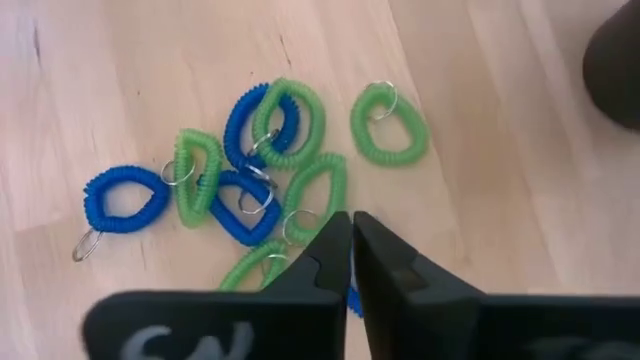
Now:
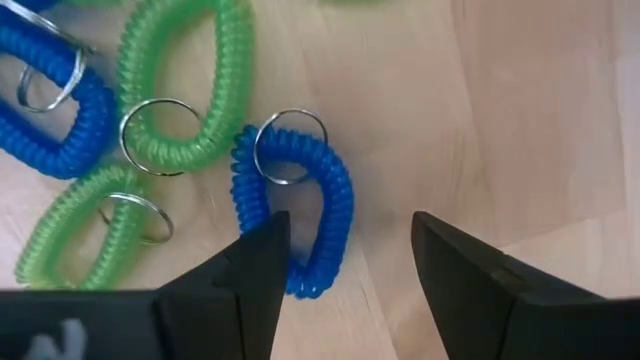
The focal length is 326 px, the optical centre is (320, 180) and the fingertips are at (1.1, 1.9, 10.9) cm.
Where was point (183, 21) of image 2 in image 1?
[316, 174]
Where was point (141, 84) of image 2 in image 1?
[293, 202]
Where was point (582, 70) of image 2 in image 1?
[515, 201]
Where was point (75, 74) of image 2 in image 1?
[269, 198]
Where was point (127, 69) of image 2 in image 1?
[289, 195]
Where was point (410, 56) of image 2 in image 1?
[422, 191]
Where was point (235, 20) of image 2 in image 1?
[339, 172]
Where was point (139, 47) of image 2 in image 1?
[296, 185]
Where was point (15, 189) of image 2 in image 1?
[223, 252]
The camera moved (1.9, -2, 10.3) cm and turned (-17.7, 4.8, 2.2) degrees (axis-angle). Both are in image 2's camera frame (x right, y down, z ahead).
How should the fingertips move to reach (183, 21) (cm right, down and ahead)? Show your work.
Match in image 1: (316, 174)
Lens distortion: small
Corrected for the turn = (316, 174) rotated by (17.7, -4.8, -2.2) degrees = (285, 70)
Parallax in x = 285 - 183 = 102 px
Pixels from centre = 285 - 320 = -35 px
Depth = (focal length * move right - pixels from centre * move ahead) / parallax = (326 * 1.9 - (-35) * 10.3) / 102 = (619.4 - (-360.5)) / 102 = 979.9 / 102 = 9.6 cm
Right of the camera = (x - centre x) * depth / focal length = (183 - 320) * 9.6 / 326 = -4.0 cm
Down from the camera = (y - centre y) * depth / focal length = (21 - 180) * 9.6 / 326 = -4.7 cm
Offset = (right, down, depth) - fingertips = (-4.0, -4.7, 9.6) - (1.1, 1.9, 10.9) = (-5.1, -6.6, -1.3) cm
Would the fingertips close on that exact spot? no
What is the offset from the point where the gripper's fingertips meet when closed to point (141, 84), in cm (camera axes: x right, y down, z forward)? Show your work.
Match in image 1: (293, 202)
Lens distortion: small
Corrected for the turn = (293, 202) rotated by (17.7, -4.8, -2.2) degrees = (263, 101)
Parallax in x = 263 - 141 = 122 px
Pixels from centre = 263 - 320 = -57 px
Depth = (focal length * move right - pixels from centre * move ahead) / parallax = (326 * 1.9 - (-57) * 10.3) / 122 = (619.4 - (-587.1)) / 122 = 1206.5 / 122 = 9.9 cm
Right of the camera = (x - centre x) * depth / focal length = (141 - 320) * 9.9 / 326 = -5.4 cm
Down from the camera = (y - centre y) * depth / focal length = (84 - 180) * 9.9 / 326 = -2.9 cm
Offset = (right, down, depth) - fingertips = (-5.4, -2.9, 9.9) - (1.1, 1.9, 10.9) = (-6.5, -4.8, -1.0) cm
Would the fingertips close on that exact spot? no
